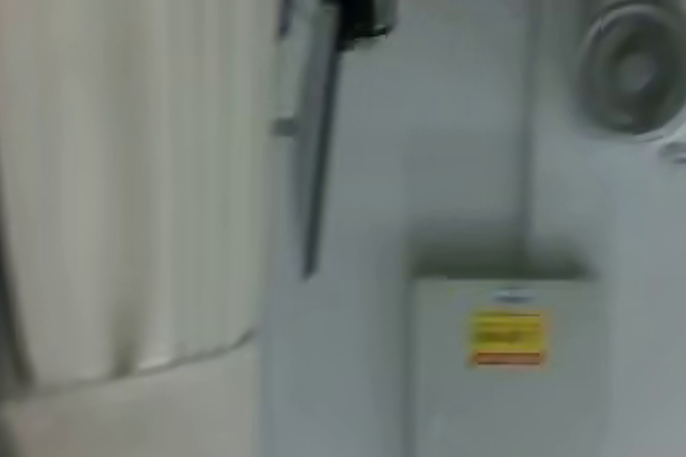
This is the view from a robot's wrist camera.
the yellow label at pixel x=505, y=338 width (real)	0.19 meters
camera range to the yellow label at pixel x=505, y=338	3.03 meters
